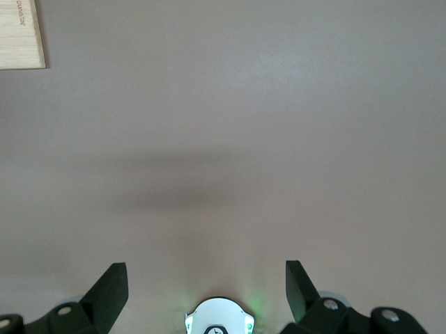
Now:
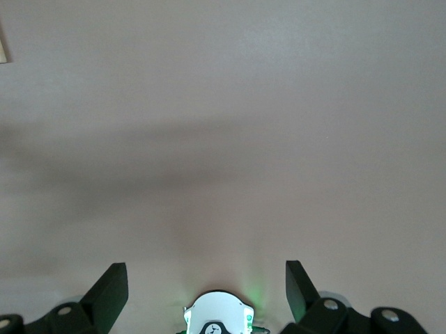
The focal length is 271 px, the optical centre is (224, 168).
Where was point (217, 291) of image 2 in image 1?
[219, 297]
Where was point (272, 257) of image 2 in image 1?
[274, 266]
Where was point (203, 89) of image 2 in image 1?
[221, 102]
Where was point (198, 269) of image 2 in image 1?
[203, 274]
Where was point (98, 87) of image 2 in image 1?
[125, 94]
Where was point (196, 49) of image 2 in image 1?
[217, 66]
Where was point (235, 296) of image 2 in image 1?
[236, 304]
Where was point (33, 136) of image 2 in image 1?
[59, 136]
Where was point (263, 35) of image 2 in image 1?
[278, 58]
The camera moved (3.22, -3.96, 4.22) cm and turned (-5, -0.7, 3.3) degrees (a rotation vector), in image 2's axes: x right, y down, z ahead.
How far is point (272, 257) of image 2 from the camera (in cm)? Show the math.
In image 1: (274, 266)
Lens distortion: small
Corrected for the turn = (274, 266) rotated by (5, 0.7, -3.3) degrees = (281, 237)
Shift in y = 237 − 257 = -20 px
Pixels from centre = 237 − 168 = 69 px
Depth = (focal length × move down − pixels from centre × move ahead) / shift = (271 × (-3.96) − 69 × 4.22) / (-20) = (-1073.16 − 291.18) / (-20) = -1364.34 / (-20) = 68.2 cm
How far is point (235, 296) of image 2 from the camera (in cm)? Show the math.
In image 1: (236, 304)
Lens distortion: small
Corrected for the turn = (236, 304) rotated by (5, 0.7, -3.3) degrees = (246, 275)
Shift in y = 275 − 296 = -21 px
Pixels from centre = 275 − 168 = 107 px
Depth = (focal length × move down − pixels from centre × move ahead) / shift = (271 × (-3.96) − 107 × 4.22) / (-21) = (-1073.16 − 451.54) / (-21) = -1524.7 / (-21) = 72.6 cm
